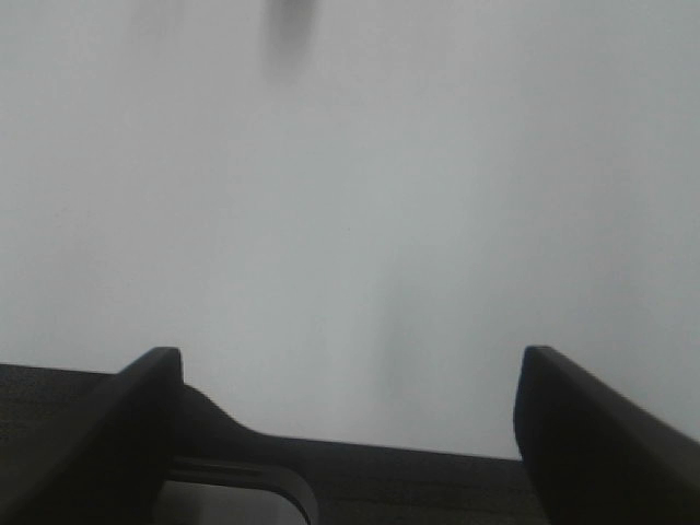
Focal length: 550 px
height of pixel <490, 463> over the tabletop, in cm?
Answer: 0.0 centimetres
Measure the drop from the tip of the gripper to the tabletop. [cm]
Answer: 18.9 centimetres
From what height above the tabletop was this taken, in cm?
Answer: 31.3 centimetres
